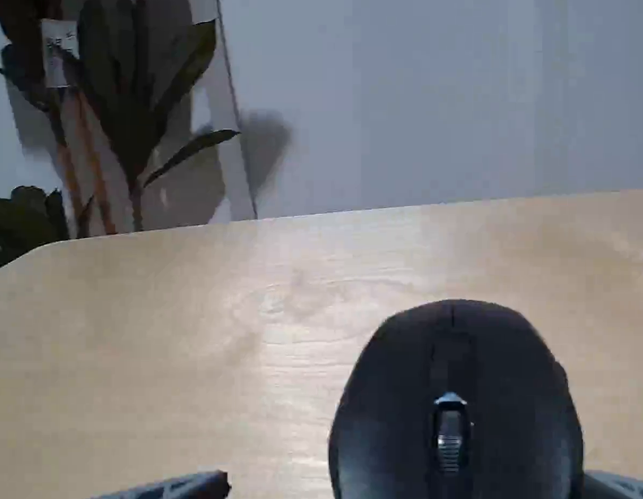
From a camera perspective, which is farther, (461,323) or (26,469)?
(26,469)

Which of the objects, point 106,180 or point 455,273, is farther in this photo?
point 106,180

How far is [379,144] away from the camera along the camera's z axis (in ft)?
4.656

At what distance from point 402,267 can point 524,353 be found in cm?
17.8

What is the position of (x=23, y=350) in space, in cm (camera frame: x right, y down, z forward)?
(-15.7, 4.9, 27.6)

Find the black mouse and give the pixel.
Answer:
(453,435)

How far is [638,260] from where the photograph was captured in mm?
259

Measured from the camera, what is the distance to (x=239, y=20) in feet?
4.557

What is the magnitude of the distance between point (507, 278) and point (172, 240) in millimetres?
285

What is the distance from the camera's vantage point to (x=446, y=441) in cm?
10.7

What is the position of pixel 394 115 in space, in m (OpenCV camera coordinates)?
(0.183, -0.353, 1.392)

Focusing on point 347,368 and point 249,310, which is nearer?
point 347,368

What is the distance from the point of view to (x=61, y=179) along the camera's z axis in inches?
53.72

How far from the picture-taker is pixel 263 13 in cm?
137.4

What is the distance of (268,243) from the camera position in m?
0.393

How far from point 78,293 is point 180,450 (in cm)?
21.8

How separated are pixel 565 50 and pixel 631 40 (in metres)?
0.150

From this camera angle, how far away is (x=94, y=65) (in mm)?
1105
